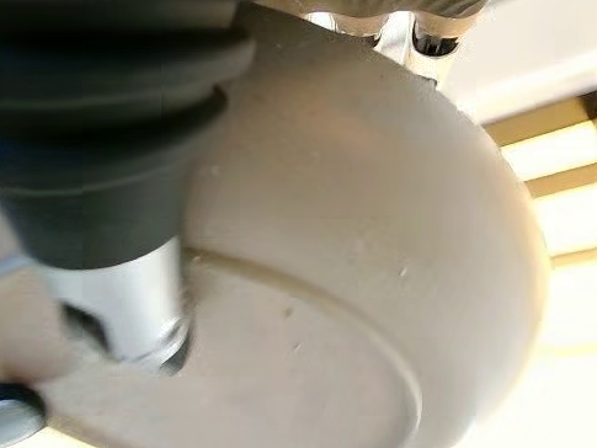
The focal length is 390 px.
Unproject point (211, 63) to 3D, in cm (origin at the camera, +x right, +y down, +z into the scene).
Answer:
(-1.3, -2.4, 5.7)

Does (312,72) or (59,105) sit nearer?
(59,105)

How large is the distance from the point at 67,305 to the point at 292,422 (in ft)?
0.53

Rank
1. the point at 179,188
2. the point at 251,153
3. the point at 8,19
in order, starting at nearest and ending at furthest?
the point at 8,19 → the point at 179,188 → the point at 251,153

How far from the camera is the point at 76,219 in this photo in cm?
6.6

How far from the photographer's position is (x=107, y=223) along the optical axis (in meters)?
0.07

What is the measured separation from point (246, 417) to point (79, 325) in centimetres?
15.2

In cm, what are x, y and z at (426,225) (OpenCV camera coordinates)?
(4.8, 0.1, 14.6)

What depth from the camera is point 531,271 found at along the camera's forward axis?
0.17m

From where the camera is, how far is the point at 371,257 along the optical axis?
0.471ft

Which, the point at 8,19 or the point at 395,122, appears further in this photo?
the point at 395,122

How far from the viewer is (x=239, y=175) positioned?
130 mm

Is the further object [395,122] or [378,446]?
[378,446]

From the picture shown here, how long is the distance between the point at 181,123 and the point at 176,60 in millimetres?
11

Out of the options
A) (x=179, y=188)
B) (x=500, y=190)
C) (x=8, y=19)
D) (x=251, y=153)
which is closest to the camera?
(x=8, y=19)

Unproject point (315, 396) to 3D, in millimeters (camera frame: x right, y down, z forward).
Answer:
(8, 85, 193)

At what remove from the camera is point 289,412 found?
0.21 metres

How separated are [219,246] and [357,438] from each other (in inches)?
5.57

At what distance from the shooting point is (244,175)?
132 mm

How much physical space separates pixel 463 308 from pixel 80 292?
0.454 feet

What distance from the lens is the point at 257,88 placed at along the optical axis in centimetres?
8.6

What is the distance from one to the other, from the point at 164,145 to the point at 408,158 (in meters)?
0.10

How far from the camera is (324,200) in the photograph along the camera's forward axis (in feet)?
0.45
